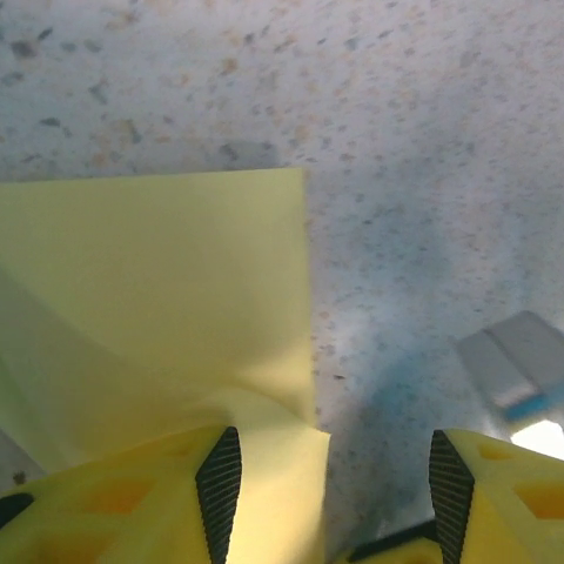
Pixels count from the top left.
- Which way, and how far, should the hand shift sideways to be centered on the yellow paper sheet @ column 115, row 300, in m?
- 0.044 m to the left.
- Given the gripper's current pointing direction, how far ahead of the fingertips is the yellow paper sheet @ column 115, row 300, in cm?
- 1.0 cm.
